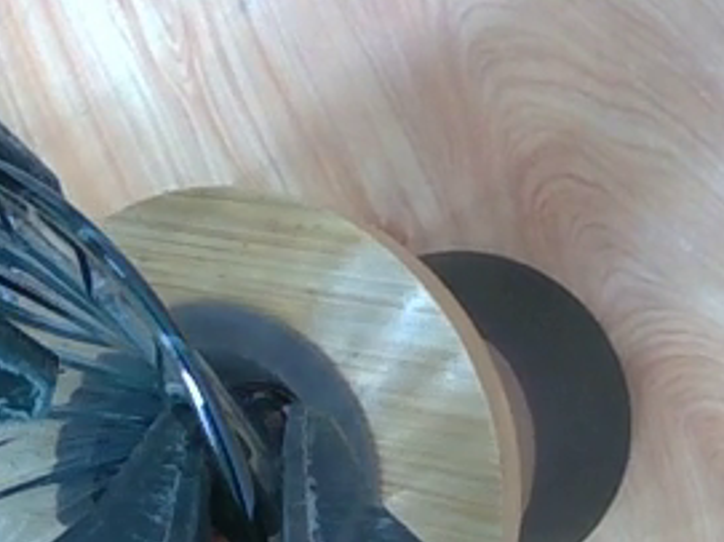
Which is nearer to the camera, would you say: point (613, 385) or point (41, 4)? Answer in a sentence. When point (613, 385) and point (41, 4) are compared by distance to the camera, the closer is point (613, 385).
Compute the depth of point (711, 300) in camera coordinates. Tell me briefly. The range from the camera to point (711, 300) is 30.1 cm.
camera to point (540, 46) distance pls
Tell me briefly. The camera is separated from point (540, 46) by 31.9 cm.
